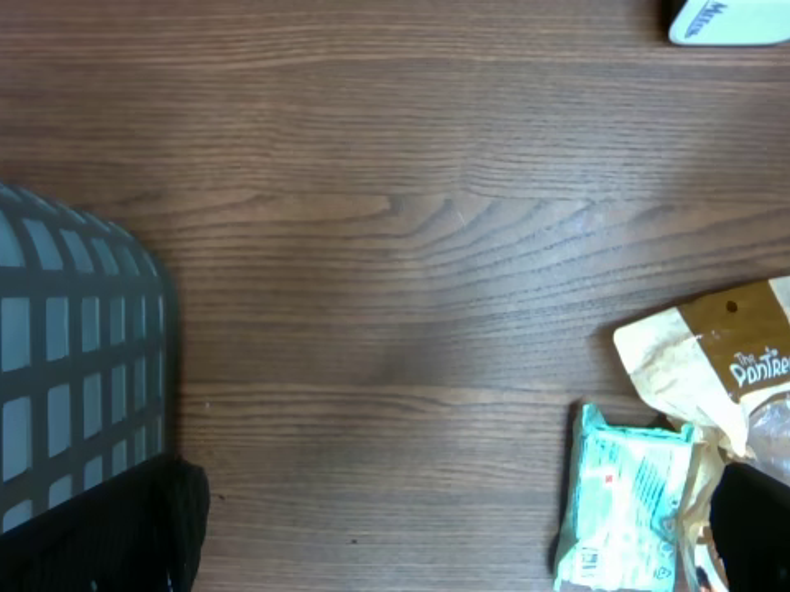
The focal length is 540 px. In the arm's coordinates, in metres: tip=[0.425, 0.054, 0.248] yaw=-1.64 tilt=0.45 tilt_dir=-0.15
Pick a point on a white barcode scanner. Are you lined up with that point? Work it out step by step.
White barcode scanner: pixel (693, 25)
Spot straight below the gripper: (435, 347)
Gap right in the picture ~ 0.152 m
Gap up in the picture ~ 0.199 m
Picture right, in the arm's axes = (cos(yaw), sin(yaw)) = (cos(-1.64), sin(-1.64)) = (-0.069, -0.998)
Picture up, in the arm's axes = (-sin(yaw), cos(yaw)) = (0.998, -0.069)
Move = gap right * picture right + gap up * picture up = 0.152 * (-0.069, -0.998) + 0.199 * (0.998, -0.069) = (0.188, -0.165) m
New position = tip + move = (0.425, 0.054) + (0.188, -0.165) = (0.613, -0.111) m
Length of the move = sqrt(0.188**2 + (-0.165)**2) = 0.250 m
Lined up (within 0.02 m)? 0.250 >= 0.02, so no
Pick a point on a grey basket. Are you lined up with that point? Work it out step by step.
Grey basket: pixel (50, 301)
Spot straight below the gripper: (435, 347)
Gap right in the picture ~ -0.145 m
Gap up in the picture ~ 0.030 m
Picture right, in the arm's axes = (cos(yaw), sin(yaw)) = (cos(-1.64), sin(-1.64)) = (-0.069, -0.998)
Picture up, in the arm's axes = (-sin(yaw), cos(yaw)) = (0.998, -0.069)
Move = gap right * picture right + gap up * picture up = -0.145 * (-0.069, -0.998) + 0.030 * (0.998, -0.069) = (0.040, 0.143) m
New position = tip + move = (0.425, 0.054) + (0.040, 0.143) = (0.465, 0.197) m
Length of the move = sqrt(0.040**2 + 0.143**2) = 0.148 m
Lined up (within 0.02 m)? 0.148 >= 0.02, so no
